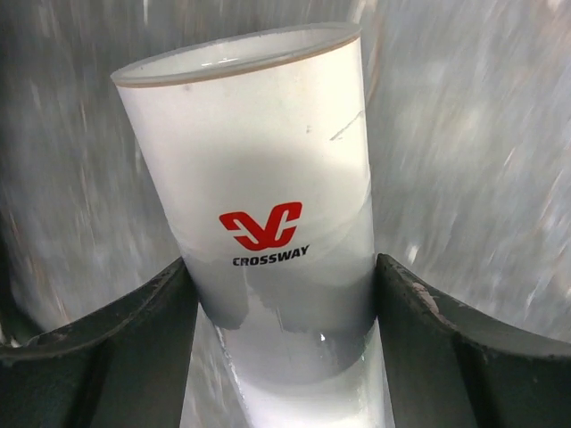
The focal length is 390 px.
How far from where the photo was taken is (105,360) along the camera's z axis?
0.069 meters

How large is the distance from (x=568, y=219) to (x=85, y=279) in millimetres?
238

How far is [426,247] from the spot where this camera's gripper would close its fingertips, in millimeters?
70

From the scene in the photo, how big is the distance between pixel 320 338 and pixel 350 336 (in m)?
0.012

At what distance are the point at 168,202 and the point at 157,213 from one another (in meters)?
0.083

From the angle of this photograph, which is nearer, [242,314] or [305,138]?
[305,138]

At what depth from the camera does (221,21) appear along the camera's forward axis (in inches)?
5.48

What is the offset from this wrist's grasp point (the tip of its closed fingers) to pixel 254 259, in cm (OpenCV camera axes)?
(-0.9, -0.7, -4.6)

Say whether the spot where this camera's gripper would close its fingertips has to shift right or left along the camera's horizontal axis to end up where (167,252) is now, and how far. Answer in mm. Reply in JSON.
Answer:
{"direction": "left", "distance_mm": 61}

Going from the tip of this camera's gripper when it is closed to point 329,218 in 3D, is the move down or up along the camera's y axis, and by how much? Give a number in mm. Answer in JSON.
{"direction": "up", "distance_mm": 18}

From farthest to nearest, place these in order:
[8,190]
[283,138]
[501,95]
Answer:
[8,190] → [501,95] → [283,138]

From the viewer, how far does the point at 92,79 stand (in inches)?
6.11

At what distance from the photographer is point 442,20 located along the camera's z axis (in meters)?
0.131

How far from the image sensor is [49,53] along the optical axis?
0.152 meters

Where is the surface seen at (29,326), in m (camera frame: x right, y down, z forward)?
(-0.155, 0.068, 0.235)

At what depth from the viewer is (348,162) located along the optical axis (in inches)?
3.95

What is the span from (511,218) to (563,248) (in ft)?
0.100

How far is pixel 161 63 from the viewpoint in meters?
0.135

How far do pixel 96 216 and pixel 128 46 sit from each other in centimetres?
8.3

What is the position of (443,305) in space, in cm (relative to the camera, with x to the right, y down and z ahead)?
(3.9, 2.2, 9.3)

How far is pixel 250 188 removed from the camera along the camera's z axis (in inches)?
3.63

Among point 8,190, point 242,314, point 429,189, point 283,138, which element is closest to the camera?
point 283,138

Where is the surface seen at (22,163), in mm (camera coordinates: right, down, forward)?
(-121, -23, 178)

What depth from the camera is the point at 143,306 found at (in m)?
0.094

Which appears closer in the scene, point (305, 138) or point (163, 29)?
point (305, 138)

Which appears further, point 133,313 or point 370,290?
point 370,290

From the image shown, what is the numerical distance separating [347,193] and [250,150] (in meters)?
0.031
